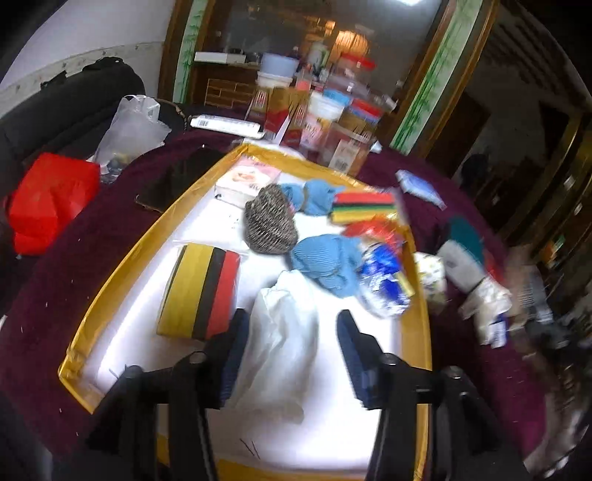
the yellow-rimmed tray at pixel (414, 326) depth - 17.7 centimeters
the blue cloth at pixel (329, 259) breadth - 6.1 centimeters
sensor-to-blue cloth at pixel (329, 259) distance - 18.6 centimeters
